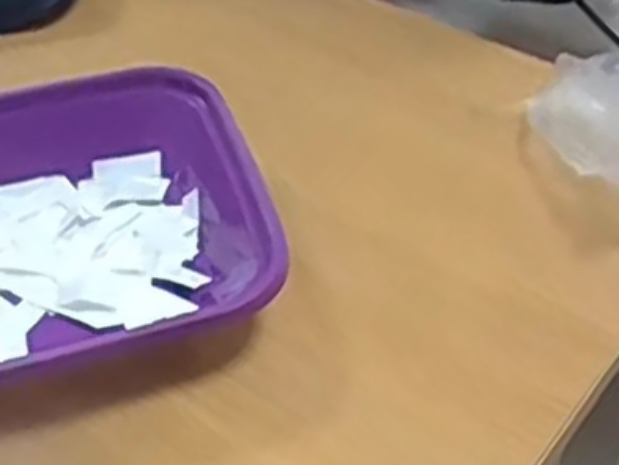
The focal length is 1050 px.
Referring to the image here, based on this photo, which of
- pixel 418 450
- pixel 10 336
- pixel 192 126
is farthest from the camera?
pixel 192 126

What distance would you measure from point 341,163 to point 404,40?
118 millimetres

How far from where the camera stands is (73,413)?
1.418ft

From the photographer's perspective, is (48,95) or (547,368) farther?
(48,95)

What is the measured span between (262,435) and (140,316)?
84mm

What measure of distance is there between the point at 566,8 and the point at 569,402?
387mm

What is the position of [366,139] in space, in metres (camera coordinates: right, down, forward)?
(0.031, -0.050, 0.568)

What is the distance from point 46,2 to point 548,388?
0.385m

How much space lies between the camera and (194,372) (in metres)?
0.449

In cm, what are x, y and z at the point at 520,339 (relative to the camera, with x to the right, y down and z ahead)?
(9.4, 4.7, 45.8)

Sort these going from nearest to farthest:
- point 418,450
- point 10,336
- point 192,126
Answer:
point 418,450 < point 10,336 < point 192,126

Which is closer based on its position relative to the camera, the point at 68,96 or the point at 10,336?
the point at 10,336

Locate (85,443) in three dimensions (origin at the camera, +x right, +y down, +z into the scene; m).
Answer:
(-0.089, 0.084, 0.422)

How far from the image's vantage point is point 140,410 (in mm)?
434

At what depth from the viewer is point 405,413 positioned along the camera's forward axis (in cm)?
43.2

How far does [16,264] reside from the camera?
1.634 feet

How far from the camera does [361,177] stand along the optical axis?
54.7 centimetres

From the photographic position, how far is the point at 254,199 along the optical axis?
474 millimetres

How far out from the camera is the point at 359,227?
1.702 ft

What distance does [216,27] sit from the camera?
631mm

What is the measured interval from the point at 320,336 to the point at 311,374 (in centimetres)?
2.1

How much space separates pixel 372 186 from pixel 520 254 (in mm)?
88

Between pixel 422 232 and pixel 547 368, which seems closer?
pixel 547 368
